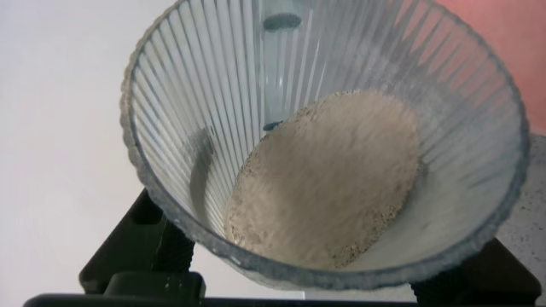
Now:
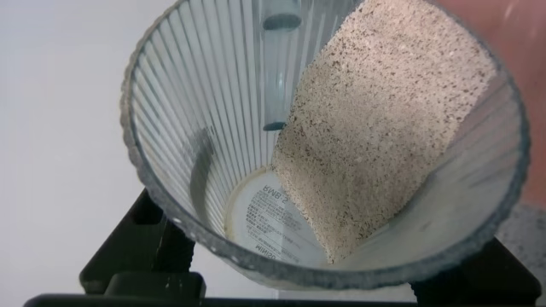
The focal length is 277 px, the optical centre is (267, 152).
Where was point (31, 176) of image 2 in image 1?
[20, 232]
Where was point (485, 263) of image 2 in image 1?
on the gripper
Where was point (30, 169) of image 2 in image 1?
[18, 224]
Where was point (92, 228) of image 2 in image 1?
hidden
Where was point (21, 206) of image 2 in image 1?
[12, 268]
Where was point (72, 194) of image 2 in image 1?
[68, 244]
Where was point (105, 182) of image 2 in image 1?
[103, 226]
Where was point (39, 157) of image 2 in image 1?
[27, 209]
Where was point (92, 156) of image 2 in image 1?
[86, 199]
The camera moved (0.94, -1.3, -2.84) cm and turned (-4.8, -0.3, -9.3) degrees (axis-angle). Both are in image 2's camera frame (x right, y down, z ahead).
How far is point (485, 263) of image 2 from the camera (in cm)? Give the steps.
In image 1: it moves with the camera, so can't triangulate
Estimated depth ≈ 6.9 cm
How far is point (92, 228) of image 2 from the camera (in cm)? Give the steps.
In image 1: hidden, so can't triangulate
Estimated depth ≈ 37.3 cm
